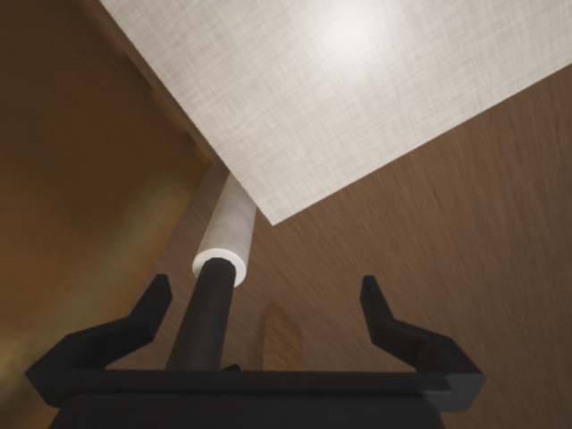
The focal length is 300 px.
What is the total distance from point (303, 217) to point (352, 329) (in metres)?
0.862

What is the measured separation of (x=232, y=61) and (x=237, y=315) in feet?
5.312

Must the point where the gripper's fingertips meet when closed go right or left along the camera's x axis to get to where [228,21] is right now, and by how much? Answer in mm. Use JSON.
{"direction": "left", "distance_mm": 58}

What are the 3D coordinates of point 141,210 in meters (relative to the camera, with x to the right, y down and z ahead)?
(-0.366, -0.010, 0.757)

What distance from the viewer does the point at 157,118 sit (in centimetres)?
106.1

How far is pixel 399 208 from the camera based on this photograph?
1.418 meters

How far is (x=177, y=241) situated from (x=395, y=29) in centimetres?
138.0

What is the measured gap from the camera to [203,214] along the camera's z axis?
4.676 ft

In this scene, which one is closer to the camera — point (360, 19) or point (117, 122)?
point (360, 19)

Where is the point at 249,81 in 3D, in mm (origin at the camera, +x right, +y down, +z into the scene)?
(-46, -167, 376)

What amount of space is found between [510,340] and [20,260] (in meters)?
2.448

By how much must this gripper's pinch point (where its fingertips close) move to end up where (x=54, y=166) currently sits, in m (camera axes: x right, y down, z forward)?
(-0.453, -0.127, 0.468)

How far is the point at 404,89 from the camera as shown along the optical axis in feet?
1.255

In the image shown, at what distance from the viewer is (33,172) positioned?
1.805ft

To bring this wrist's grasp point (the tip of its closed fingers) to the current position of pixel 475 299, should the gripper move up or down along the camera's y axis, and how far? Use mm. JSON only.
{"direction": "down", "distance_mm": 461}

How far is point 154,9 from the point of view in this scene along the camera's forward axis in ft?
1.109

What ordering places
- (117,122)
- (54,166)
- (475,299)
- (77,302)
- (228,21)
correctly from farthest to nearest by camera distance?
(475,299)
(117,122)
(54,166)
(77,302)
(228,21)

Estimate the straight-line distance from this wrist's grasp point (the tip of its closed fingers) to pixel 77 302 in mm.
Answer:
526

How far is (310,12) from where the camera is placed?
34.1 cm

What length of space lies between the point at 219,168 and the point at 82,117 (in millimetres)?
614

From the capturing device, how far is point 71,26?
87.2 centimetres

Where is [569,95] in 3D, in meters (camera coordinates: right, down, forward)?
(1.114, -0.469, 1.172)

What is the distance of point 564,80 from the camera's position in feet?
3.761

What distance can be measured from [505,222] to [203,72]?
162.2cm

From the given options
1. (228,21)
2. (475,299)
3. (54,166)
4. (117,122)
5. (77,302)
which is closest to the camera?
(228,21)

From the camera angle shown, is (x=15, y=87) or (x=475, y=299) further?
(x=475, y=299)
